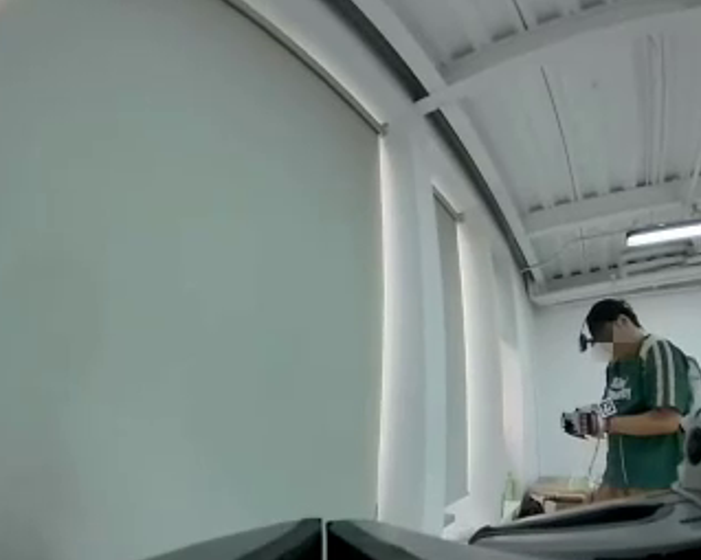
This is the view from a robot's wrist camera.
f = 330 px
### Hey, which is nearer the camera, the surface at x=249, y=424 or the surface at x=447, y=71?
The surface at x=249, y=424.

### Say the depth of the surface at x=192, y=66. Give it in feet.
2.8 ft.

### Can you tell me whether the surface at x=510, y=370 or the surface at x=548, y=398 is closer to the camera?
The surface at x=510, y=370.

### How much further from the lens than the surface at x=266, y=359 is the surface at x=486, y=143? Give it in feet.
4.2 ft.

